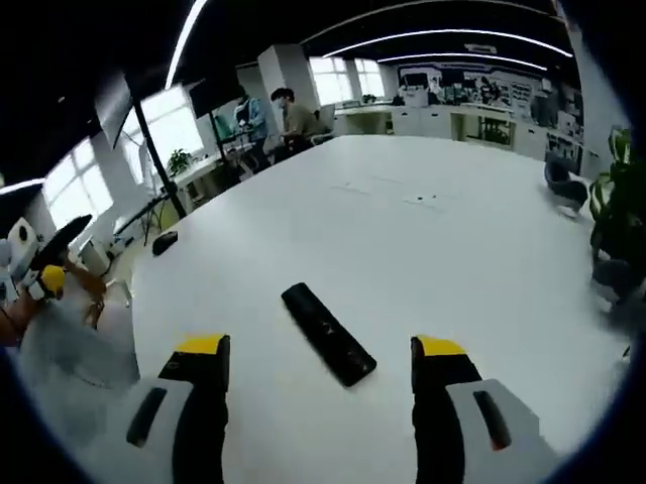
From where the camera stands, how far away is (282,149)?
7.587 feet

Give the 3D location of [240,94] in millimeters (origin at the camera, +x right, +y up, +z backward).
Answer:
(-735, 1359, -1499)

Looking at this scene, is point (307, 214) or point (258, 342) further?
point (307, 214)

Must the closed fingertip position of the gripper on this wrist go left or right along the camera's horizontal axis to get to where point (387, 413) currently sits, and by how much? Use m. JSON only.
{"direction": "right", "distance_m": 0.049}

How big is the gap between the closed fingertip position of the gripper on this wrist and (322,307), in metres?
0.116

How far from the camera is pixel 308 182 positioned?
0.631 m

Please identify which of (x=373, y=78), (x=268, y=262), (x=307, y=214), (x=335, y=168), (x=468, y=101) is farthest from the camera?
(x=373, y=78)

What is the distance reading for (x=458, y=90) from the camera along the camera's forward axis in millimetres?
2932

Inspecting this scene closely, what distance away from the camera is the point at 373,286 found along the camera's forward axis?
10.48 inches

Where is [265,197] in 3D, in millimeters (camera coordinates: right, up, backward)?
(-166, 137, -619)

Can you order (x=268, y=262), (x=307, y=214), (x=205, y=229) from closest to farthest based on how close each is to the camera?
1. (x=268, y=262)
2. (x=307, y=214)
3. (x=205, y=229)

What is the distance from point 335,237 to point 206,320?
0.258 meters

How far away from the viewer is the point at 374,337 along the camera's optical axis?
0.211 meters

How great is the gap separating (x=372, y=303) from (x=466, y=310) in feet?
0.390

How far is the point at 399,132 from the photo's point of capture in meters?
2.318

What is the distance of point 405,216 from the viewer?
371 millimetres

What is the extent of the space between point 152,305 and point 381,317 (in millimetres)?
445

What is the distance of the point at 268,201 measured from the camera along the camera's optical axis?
0.590 m

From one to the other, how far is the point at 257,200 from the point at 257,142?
207.0 centimetres

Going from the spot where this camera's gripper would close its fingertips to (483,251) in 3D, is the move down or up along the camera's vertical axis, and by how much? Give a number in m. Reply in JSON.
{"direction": "up", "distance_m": 0.041}

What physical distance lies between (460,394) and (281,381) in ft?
0.632

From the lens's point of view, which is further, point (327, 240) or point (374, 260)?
point (327, 240)

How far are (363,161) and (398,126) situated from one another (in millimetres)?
2159

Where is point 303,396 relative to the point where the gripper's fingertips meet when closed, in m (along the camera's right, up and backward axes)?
(-0.029, -0.101, -0.045)

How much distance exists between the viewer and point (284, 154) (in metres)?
2.313

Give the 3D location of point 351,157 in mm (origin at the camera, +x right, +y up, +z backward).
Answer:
(114, 315, -742)
